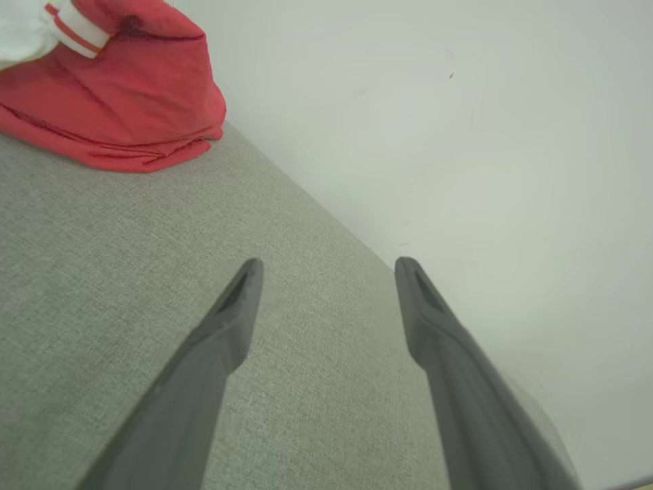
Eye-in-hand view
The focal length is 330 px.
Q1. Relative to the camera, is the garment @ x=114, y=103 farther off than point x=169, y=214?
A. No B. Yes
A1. A

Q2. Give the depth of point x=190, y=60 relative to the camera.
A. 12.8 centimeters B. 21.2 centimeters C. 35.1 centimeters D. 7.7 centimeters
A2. B

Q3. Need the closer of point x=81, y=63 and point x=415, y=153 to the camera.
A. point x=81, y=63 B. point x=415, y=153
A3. A

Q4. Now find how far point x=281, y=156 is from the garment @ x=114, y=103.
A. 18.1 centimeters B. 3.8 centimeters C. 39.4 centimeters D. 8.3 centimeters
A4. C

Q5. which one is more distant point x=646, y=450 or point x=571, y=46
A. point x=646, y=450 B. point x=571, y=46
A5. A

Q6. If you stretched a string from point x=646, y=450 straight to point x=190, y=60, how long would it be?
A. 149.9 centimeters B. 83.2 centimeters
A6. A

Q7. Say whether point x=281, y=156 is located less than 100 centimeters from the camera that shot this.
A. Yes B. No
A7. A

